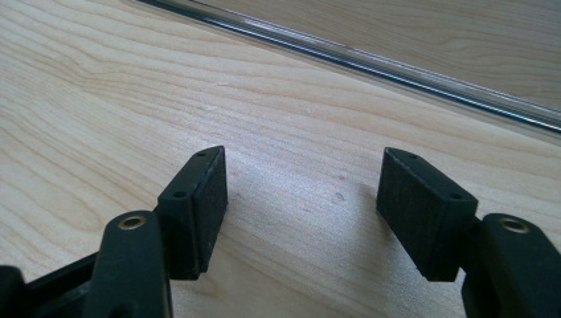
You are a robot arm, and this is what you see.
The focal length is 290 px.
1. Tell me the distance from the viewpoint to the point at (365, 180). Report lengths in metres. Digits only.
0.111
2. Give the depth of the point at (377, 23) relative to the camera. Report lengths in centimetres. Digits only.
15.6
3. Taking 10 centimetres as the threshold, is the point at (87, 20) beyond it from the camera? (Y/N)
Y
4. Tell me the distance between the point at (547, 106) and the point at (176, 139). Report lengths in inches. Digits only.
6.4
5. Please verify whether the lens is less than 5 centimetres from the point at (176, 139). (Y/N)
N
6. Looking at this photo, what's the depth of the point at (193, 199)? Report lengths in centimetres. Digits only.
6.1
